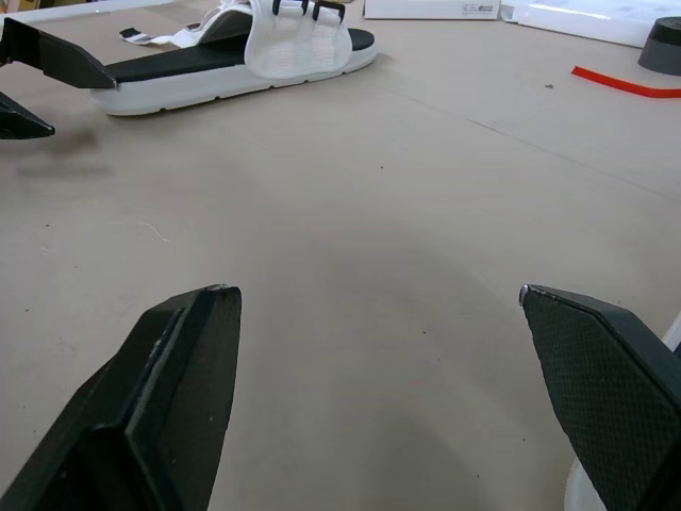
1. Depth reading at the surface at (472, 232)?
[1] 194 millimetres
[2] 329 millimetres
[1] 194 millimetres
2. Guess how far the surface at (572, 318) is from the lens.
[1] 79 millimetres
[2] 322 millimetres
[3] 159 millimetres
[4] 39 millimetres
[1] 79 millimetres
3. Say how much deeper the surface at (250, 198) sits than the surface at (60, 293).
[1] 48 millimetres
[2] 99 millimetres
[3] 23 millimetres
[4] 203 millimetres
[1] 48 millimetres
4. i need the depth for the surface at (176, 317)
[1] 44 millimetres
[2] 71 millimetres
[2] 71 millimetres
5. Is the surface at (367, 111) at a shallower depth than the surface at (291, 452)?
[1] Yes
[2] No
[2] No
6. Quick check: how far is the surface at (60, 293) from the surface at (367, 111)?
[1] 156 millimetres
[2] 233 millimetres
[2] 233 millimetres
